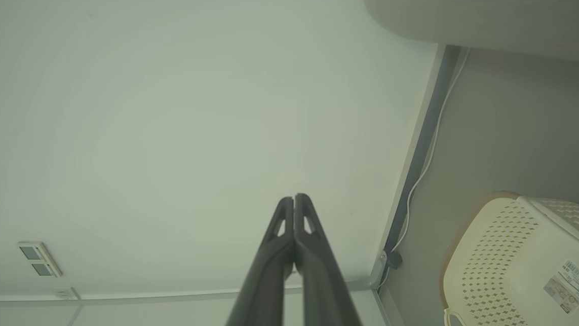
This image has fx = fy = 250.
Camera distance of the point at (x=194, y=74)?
64.7 centimeters.

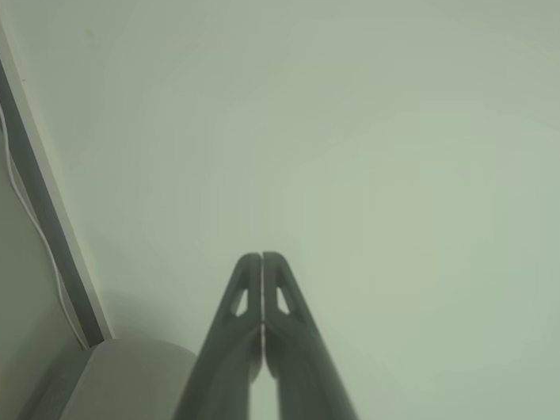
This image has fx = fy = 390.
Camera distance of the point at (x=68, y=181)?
78.6 centimeters.

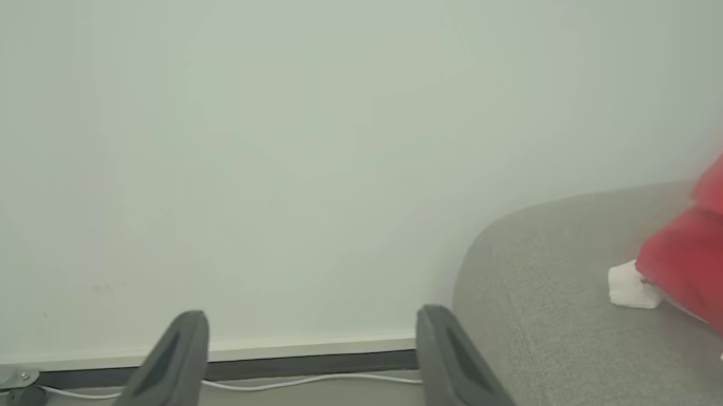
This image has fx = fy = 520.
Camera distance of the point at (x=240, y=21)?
66.6 centimeters.

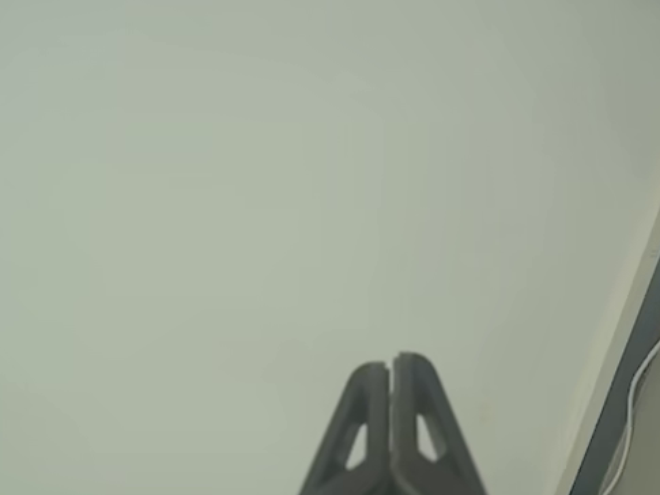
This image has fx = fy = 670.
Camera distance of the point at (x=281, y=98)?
71.0 centimeters.

